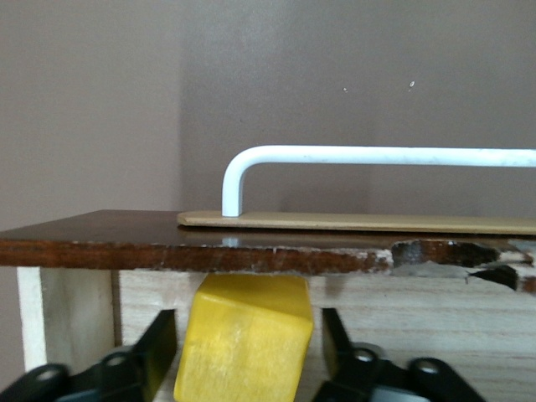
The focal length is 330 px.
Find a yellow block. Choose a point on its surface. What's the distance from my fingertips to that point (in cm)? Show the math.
Where the fingertips would meet: pixel (248, 320), depth ≈ 16.4 cm
Yellow block: pixel (249, 324), depth ≈ 12.6 cm
Ahead = object depth - fingertip depth = 12.6 - 16.4 = -3.8 cm
Right of the fingertips ≈ 0.3 cm
Down from the fingertips ≈ -1.2 cm
Straight-line distance = sqrt(ahead^2 + right^2 + down^2) = sqrt((-3.8)^2 + 0.3^2 + (-1.2)^2) = 4.0 cm
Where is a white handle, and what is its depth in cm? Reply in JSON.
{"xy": [269, 154], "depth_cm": 13.2}
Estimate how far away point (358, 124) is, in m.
0.27
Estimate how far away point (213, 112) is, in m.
0.28
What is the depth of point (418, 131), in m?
0.27
